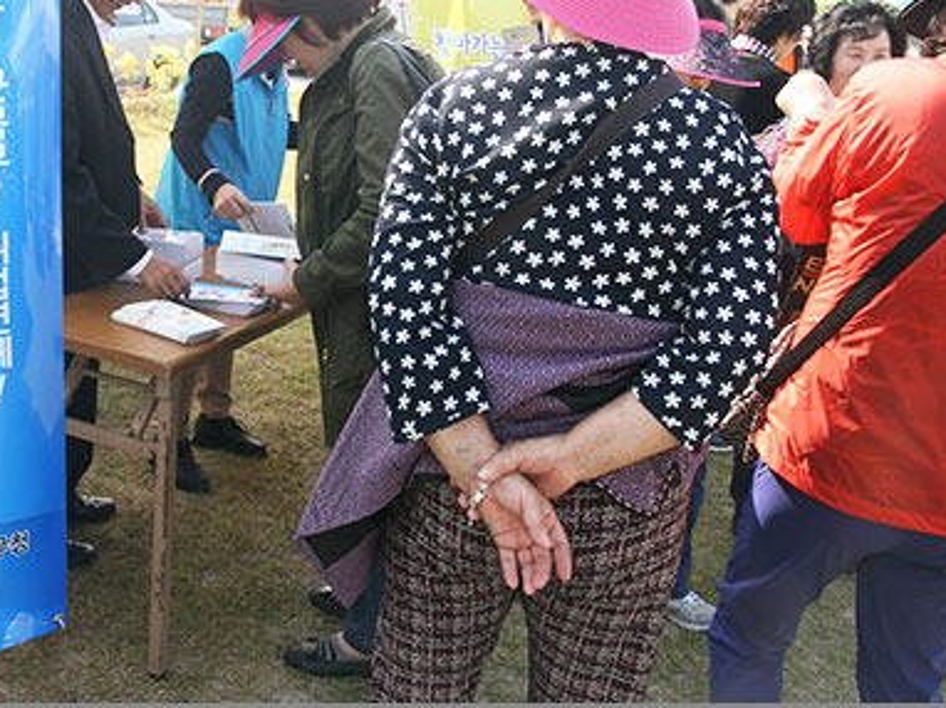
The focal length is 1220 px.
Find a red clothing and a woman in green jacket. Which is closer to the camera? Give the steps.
Red clothing: pixel (939, 318), depth ≈ 185.6 cm
Woman in green jacket: pixel (335, 142), depth ≈ 245.9 cm
Compare the depths: 185.6 < 245.9
Answer: red clothing
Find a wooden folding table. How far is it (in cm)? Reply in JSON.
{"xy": [154, 397], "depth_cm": 239.0}
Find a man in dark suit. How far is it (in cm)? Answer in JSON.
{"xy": [105, 152], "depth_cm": 263.6}
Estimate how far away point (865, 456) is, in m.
1.912
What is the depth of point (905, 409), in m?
1.894
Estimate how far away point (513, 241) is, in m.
1.641
